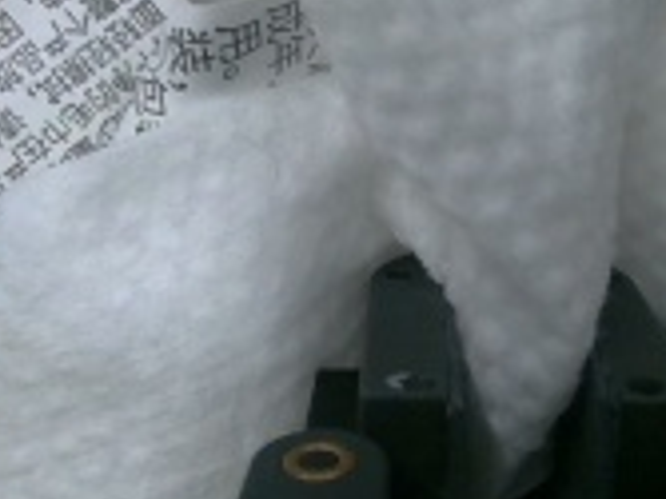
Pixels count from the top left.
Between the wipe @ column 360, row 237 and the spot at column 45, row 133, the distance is 0.056 m.
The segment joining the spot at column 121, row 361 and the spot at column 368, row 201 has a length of 0.032 m.
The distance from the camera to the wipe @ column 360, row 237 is 0.096 m.
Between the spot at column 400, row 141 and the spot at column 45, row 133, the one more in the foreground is the spot at column 400, row 141.
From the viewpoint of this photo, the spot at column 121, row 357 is 0.096 m away.
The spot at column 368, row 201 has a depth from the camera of 0.095 m.
